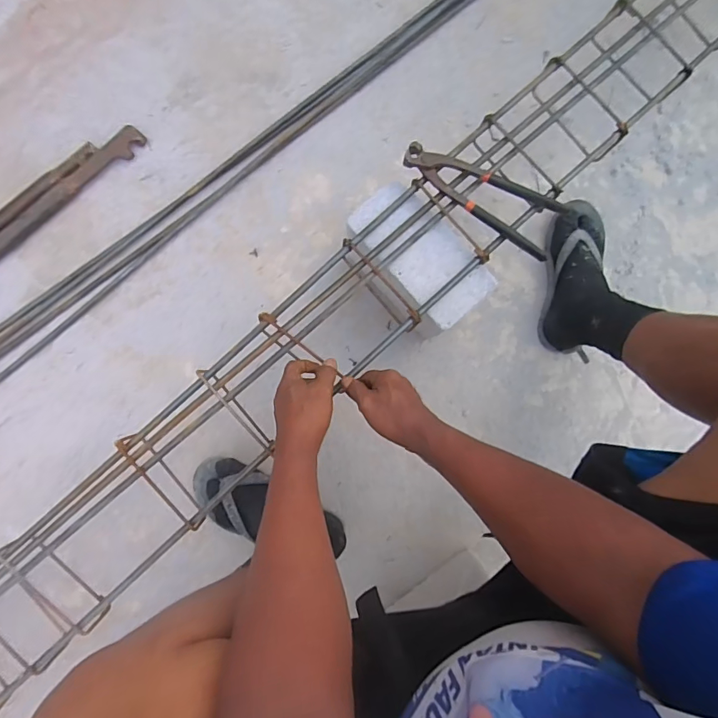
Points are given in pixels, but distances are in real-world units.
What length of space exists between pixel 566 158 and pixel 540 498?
0.703 metres

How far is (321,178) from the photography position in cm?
76.1

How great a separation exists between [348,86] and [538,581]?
2.638 ft

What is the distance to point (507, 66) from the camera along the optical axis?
0.807 meters

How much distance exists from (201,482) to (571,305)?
662 millimetres

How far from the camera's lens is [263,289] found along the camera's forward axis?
0.742 m

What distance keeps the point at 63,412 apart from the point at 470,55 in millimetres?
951

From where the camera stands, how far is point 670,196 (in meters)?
0.811

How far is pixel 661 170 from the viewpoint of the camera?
32.17 inches

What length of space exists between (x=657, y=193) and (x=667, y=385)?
511 millimetres

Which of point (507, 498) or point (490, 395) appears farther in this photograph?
point (490, 395)

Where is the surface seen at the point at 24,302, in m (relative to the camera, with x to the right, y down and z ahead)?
(-0.560, -0.095, 0.734)

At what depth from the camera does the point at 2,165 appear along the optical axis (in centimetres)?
75.7

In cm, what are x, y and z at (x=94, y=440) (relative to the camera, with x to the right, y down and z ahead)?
(-44.2, 13.7, 73.3)

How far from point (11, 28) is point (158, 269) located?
51.3cm

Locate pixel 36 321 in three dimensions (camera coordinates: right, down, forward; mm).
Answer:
(-528, -61, 719)

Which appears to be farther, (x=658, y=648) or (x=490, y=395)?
(x=490, y=395)

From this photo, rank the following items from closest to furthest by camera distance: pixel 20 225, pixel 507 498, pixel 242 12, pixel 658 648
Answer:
pixel 658 648, pixel 507 498, pixel 20 225, pixel 242 12

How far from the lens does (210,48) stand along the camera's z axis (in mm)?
795

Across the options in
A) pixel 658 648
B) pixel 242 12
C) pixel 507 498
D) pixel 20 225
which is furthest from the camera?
pixel 242 12

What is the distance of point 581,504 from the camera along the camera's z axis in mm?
326

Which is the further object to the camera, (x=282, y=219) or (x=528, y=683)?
(x=282, y=219)

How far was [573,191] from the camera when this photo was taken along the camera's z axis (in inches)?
32.13
